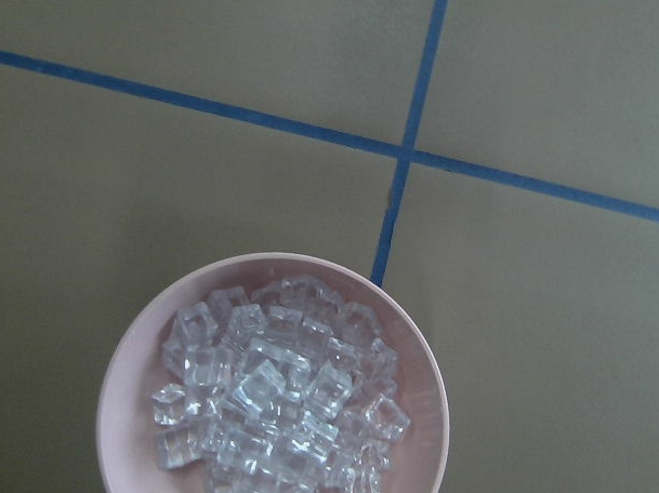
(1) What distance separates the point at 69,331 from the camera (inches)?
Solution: 15.1 inches
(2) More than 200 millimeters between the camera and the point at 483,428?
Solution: yes
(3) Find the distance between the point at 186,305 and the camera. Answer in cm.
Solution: 32.5 centimeters
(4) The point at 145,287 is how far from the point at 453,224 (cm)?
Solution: 24.3 centimeters
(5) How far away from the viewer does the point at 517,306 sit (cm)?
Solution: 38.8 centimeters
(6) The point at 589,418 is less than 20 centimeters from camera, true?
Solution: no
